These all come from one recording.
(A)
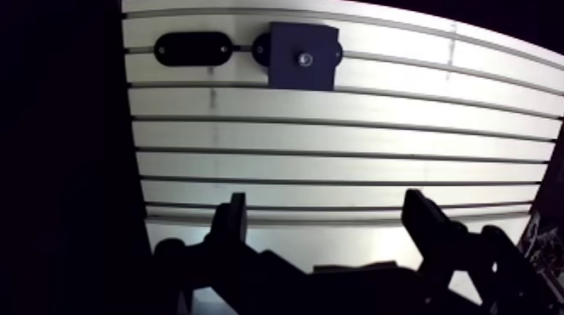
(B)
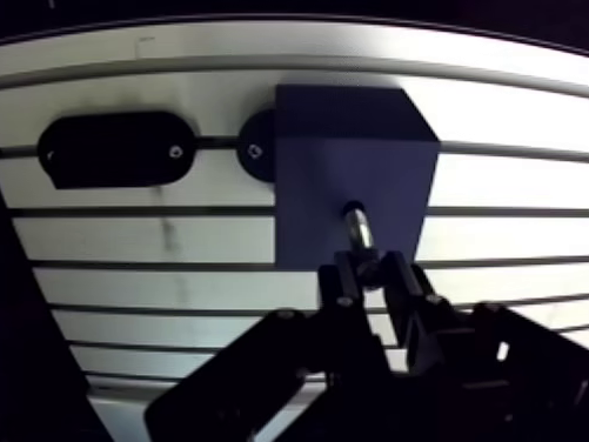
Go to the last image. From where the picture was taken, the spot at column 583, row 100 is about 252 mm away.
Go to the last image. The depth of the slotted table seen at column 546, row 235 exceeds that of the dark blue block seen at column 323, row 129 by 121 mm.
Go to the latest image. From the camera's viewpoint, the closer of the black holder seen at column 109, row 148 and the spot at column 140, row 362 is the black holder seen at column 109, row 148.
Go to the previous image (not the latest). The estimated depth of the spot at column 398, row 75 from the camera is 435 mm.
